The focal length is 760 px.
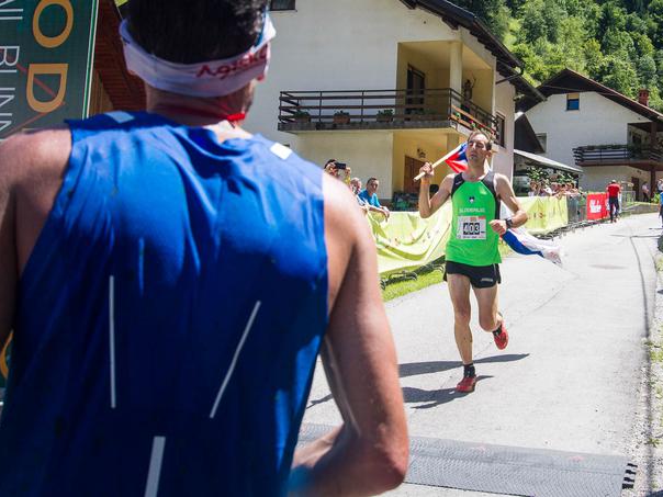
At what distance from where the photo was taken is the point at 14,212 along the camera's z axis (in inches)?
46.7

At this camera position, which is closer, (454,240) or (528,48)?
(454,240)

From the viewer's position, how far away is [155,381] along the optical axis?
47.8 inches

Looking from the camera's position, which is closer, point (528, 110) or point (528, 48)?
point (528, 110)

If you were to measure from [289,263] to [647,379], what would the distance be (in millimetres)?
6181

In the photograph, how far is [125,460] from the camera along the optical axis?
121cm

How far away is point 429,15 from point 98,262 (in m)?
28.0

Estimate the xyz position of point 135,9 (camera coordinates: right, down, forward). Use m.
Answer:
(-0.34, -0.42, 1.34)

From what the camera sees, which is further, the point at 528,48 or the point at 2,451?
the point at 528,48

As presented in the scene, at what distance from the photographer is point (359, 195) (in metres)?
13.4

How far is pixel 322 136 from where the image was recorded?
2897 cm

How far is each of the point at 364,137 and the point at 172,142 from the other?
27499 mm

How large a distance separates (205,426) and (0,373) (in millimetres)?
4867

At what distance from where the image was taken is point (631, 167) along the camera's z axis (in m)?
58.4

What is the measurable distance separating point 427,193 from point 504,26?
71.3m

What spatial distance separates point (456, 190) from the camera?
269 inches

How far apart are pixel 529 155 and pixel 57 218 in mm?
46071

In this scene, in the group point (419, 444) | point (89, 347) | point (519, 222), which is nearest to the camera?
point (89, 347)

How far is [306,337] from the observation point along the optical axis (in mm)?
1326

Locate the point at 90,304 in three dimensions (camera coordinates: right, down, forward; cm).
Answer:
(-38, 9, 120)

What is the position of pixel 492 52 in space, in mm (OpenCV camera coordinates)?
(6637, -8108, 31281)

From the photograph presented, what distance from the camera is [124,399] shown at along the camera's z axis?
121 cm

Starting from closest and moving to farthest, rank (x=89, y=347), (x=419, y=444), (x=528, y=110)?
(x=89, y=347), (x=419, y=444), (x=528, y=110)
